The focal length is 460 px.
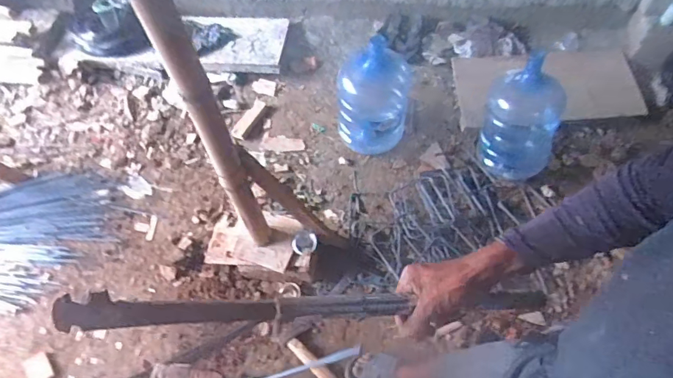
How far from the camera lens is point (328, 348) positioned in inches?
63.47

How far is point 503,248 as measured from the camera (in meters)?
0.525

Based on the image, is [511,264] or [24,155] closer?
[511,264]

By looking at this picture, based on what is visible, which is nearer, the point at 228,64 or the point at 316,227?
the point at 316,227

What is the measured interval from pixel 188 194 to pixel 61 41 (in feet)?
3.886

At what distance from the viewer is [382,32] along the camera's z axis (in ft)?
8.063

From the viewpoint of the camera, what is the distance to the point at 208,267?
1.725m

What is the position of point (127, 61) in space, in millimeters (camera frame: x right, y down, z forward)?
(-1077, -654, 2372)

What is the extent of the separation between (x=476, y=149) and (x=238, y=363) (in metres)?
1.289

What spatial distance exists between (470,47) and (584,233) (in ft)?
6.411

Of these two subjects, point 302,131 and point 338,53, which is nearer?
point 302,131

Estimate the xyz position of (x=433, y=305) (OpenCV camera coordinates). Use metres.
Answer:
(0.111, 0.133, 0.530)

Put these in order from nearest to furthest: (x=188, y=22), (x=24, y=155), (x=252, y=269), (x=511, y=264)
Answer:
(x=511, y=264) → (x=252, y=269) → (x=24, y=155) → (x=188, y=22)

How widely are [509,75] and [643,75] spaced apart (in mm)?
1025

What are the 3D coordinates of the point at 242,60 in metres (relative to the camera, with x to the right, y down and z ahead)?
(-0.460, -0.630, 2.251)

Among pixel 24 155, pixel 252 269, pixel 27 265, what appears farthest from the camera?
pixel 24 155

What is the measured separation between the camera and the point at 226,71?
226.6 cm

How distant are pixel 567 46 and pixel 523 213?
1027 millimetres

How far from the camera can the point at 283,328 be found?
5.301ft

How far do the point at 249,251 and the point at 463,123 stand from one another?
1086 mm

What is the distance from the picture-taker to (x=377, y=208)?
1844 millimetres

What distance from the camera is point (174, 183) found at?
1.977 m

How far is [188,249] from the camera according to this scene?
5.815 feet
